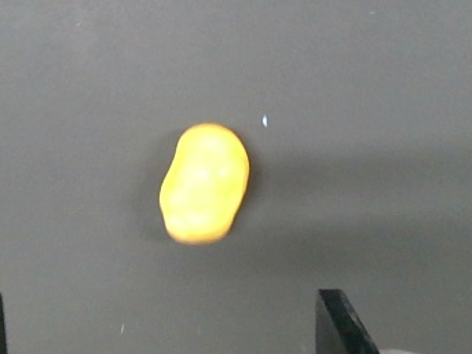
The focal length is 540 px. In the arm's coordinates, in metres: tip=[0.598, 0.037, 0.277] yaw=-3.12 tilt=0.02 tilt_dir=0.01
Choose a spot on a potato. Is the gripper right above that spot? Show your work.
Potato: at (204, 182)
Spot straight below the gripper: (187, 180)
Gap right in the picture ≈ 0.013 m
Gap up in the picture ≈ -0.001 m
Picture right, in the arm's axes = (cos(yaw), sin(yaw)) = (cos(-3.12), sin(-3.12)) = (-1.000, -0.022)
Picture up, in the arm's axes = (-sin(yaw), cos(yaw)) = (0.022, -1.000)
Move = gap right × picture right + gap up × picture up = 0.013 × (-1.000, -0.022) + (-0.001) × (0.022, -1.000) = (-0.013, 0.001) m
New position = tip + move = (0.598, 0.037) + (-0.013, 0.001) = (0.585, 0.038) m
Distance to move = √((-0.013)² + 0.001²) = 0.013 m
Lined up (within 0.02 m)? 0.013 < 0.02, so yes
